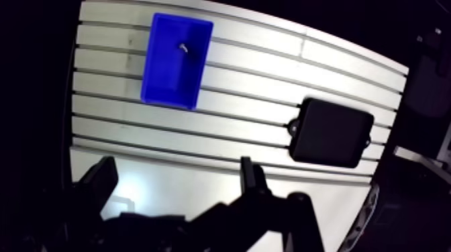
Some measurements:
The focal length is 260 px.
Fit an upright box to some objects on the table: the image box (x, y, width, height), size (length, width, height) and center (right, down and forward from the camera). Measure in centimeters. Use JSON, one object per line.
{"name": "blue plastic bin", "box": [141, 13, 72, 97], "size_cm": [16.8, 11.1, 6.8], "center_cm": [-9.3, -12.1, 45.8]}

